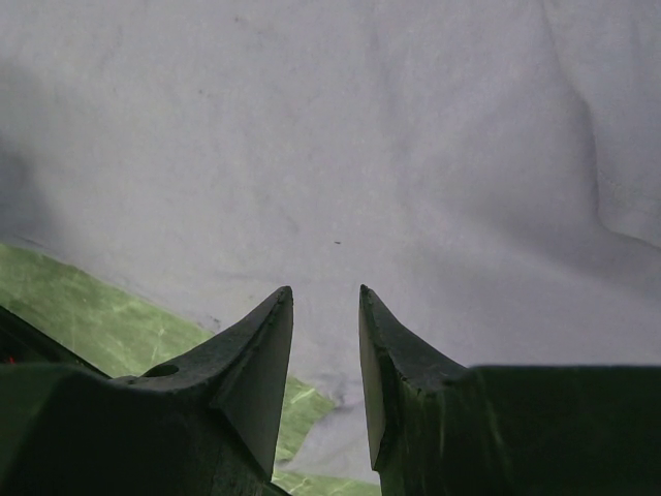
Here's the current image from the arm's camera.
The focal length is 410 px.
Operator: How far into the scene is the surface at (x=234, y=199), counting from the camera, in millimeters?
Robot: The surface at (x=234, y=199) sits about 262 mm away.
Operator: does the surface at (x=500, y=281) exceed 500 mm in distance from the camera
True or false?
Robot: False.
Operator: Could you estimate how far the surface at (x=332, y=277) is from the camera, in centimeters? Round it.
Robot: Depth: 25 cm.
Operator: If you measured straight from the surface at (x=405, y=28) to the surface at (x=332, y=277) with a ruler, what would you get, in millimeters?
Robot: My estimate is 142 mm.
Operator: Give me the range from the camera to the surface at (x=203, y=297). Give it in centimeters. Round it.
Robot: About 31 cm.
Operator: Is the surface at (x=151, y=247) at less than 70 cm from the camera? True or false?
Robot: True.
